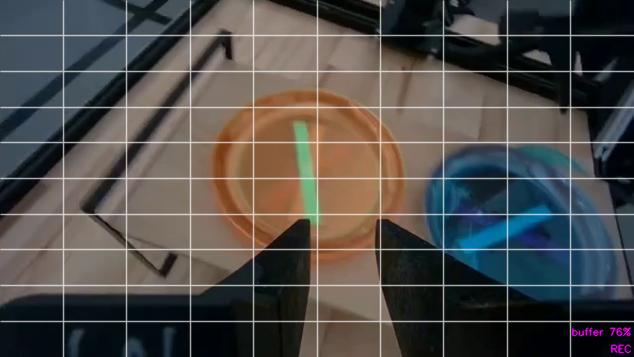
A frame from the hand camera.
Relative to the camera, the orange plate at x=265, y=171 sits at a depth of 263 mm.
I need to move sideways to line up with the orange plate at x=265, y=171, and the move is 55 mm to the left.
